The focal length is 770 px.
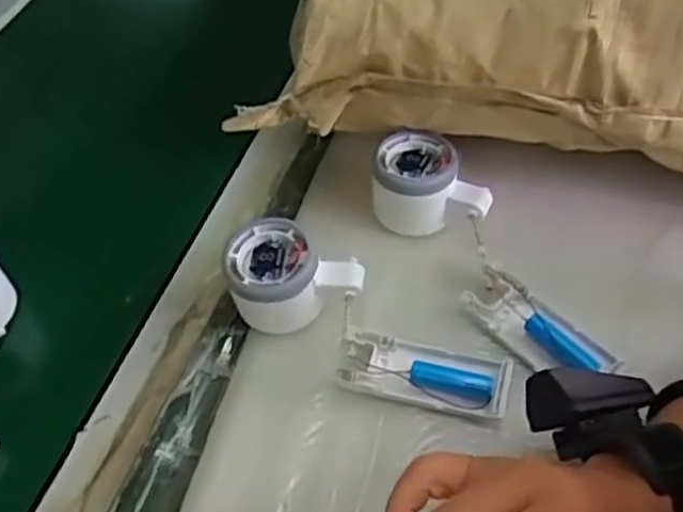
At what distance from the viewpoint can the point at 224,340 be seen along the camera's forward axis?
19.70 inches

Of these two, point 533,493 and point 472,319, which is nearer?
point 533,493

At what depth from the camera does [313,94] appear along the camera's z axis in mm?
504

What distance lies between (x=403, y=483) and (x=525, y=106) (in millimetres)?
253

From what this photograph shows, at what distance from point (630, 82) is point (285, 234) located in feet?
0.750

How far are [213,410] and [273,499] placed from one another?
70 millimetres

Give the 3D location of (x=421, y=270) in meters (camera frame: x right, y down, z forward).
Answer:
(0.055, 0.010, 0.527)

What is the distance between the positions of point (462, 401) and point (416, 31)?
0.226 meters

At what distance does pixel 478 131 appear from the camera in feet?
1.721

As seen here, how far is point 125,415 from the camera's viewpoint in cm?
47.9

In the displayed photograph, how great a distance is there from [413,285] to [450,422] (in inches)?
3.91

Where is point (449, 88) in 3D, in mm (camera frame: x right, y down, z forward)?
(67, -104, 477)

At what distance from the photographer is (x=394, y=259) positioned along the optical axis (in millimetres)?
539

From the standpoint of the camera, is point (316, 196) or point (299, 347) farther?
point (316, 196)

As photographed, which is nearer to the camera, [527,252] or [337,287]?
[337,287]

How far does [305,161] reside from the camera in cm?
57.9

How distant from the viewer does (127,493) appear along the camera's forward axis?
0.447 m

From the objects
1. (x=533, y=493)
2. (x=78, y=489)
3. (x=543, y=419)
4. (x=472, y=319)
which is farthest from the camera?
(x=472, y=319)

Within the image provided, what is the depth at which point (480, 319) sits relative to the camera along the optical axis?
1.610ft

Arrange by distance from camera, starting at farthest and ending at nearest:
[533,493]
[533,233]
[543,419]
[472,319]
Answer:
[533,233] > [472,319] > [543,419] > [533,493]

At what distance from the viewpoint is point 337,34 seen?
490 millimetres

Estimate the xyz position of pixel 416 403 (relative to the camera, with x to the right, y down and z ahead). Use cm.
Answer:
(4.5, 8.9, 46.2)

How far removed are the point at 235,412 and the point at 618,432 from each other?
0.751 feet
